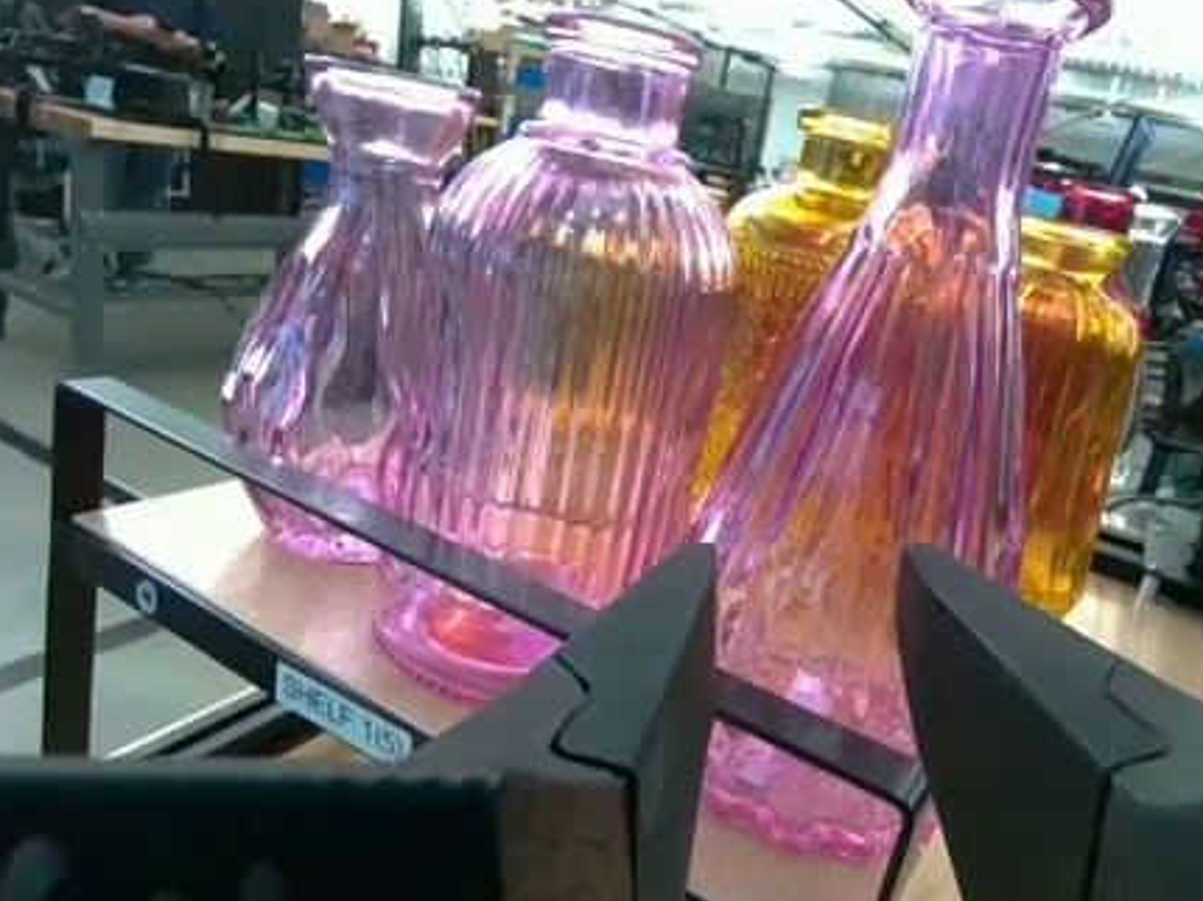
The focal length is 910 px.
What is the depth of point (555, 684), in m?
0.070
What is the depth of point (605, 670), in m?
0.072
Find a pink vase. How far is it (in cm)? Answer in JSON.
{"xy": [311, 390], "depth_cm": 19.6}
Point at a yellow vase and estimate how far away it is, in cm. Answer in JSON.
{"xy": [1081, 334], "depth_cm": 23.0}
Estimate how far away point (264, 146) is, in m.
3.195
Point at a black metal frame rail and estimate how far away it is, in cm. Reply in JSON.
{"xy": [236, 642], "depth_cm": 18.7}
